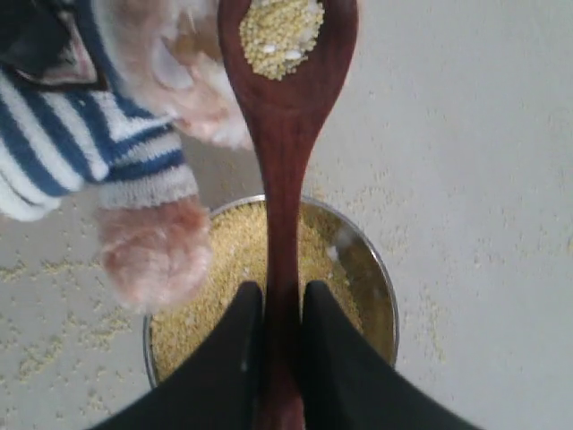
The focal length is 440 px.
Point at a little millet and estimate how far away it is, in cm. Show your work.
Location: (279, 25)
Opposite edges: (241, 40), (316, 40)
Apparent size = 316 − 241 = 75 px
True size ≈ 1.9 cm
Distance from the camera = focal length × true size ÷ apparent size = 440 × 1.9 ÷ 75 = 11.1 cm
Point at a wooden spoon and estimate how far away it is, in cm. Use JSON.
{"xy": [285, 125], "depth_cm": 10.9}
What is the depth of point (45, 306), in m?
0.261
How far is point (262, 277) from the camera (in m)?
0.265
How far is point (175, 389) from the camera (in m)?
0.069
